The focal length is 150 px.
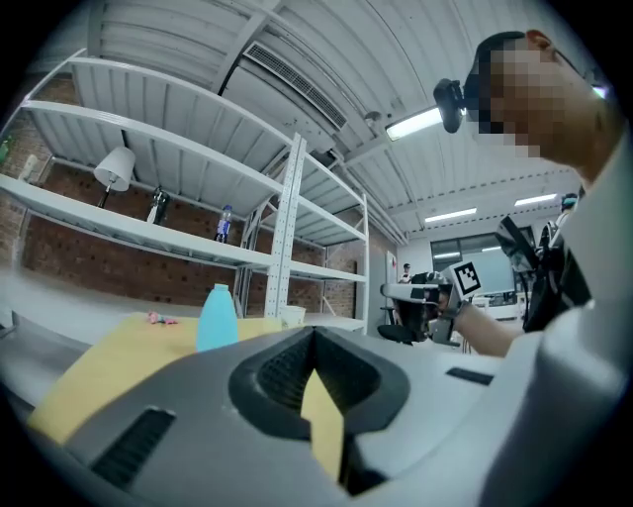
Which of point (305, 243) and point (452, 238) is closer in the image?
point (305, 243)

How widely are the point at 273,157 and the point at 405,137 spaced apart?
1.50 m

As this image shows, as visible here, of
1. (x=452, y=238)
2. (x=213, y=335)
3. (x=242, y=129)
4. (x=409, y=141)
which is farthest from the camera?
(x=452, y=238)

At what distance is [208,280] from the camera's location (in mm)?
1012

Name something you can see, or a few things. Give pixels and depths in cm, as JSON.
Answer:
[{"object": "cup", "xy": [293, 317], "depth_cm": 40.2}, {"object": "container", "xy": [219, 317], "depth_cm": 22.3}]

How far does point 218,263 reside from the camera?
103.0cm

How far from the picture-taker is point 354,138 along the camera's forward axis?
5.756ft

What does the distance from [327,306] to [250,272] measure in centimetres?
105.7

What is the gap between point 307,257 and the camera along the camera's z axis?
5.920 feet

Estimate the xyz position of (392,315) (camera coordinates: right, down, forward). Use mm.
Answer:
(1039, 843, 1823)

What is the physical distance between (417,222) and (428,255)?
1.21 meters

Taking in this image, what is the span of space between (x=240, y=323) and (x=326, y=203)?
151.0 cm

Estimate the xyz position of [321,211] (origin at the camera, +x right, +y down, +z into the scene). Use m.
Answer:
(0.044, -0.304, 1.053)

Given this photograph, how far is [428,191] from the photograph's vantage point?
100.43 inches

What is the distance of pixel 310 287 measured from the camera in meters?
1.76

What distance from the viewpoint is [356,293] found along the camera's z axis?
7.770 feet

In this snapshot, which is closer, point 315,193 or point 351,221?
point 315,193

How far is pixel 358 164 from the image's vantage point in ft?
7.35
